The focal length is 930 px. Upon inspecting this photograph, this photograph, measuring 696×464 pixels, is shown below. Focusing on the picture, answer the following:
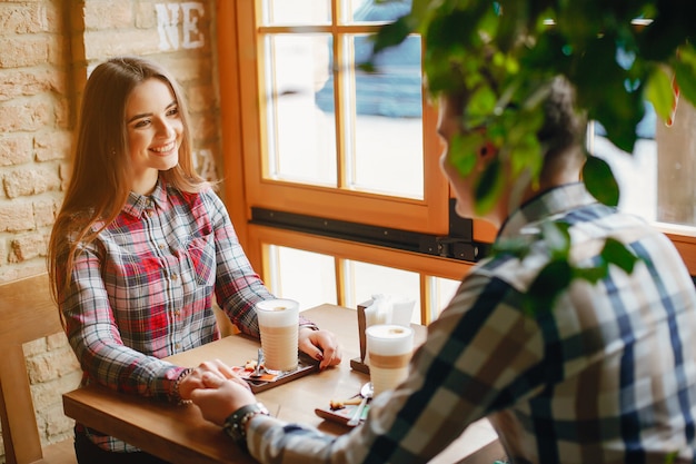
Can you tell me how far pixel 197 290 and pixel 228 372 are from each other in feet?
1.66

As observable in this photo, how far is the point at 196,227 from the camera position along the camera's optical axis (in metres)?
2.25

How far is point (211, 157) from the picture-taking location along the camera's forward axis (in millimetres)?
3008

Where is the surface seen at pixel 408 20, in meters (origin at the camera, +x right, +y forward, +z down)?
(0.05, 0.72, -0.16)

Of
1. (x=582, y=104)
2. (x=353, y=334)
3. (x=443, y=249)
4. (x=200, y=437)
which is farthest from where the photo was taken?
(x=443, y=249)

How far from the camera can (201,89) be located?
2945mm

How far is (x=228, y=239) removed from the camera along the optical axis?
2.31 meters

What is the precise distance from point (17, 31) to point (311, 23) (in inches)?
32.4

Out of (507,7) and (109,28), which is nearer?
(507,7)

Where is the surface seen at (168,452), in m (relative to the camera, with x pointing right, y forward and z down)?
(-0.31, 1.59, 0.38)

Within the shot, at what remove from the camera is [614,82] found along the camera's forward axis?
0.68m

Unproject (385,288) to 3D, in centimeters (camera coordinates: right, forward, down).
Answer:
(11, 276, 17)

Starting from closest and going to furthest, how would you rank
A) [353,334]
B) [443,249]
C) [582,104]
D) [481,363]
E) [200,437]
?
[582,104]
[481,363]
[200,437]
[353,334]
[443,249]

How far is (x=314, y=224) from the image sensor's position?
113 inches

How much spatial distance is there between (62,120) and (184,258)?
2.33ft

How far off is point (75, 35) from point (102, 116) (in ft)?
1.90

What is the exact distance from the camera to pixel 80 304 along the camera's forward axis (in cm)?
193

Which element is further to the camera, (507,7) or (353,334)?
(353,334)

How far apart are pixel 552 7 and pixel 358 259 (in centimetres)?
205

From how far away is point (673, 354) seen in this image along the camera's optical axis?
1.26m

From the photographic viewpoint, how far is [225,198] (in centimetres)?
307

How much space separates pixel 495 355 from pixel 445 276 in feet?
4.49

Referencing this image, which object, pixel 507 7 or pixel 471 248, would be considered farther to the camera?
pixel 471 248
